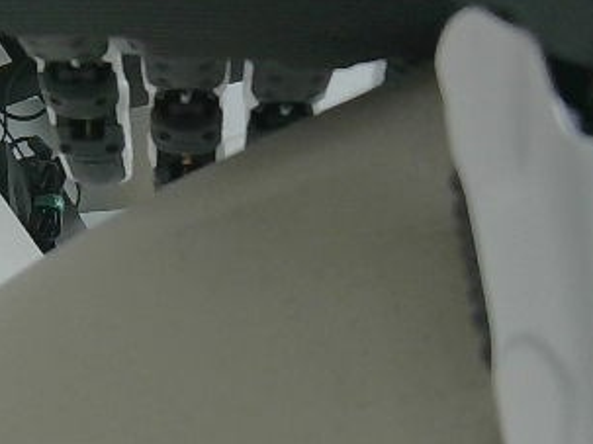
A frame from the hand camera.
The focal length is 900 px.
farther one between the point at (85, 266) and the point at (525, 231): point at (85, 266)
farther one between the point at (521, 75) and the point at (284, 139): point at (284, 139)
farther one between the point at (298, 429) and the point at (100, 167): point at (100, 167)
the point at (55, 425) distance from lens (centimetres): 12
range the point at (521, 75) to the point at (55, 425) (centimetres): 7
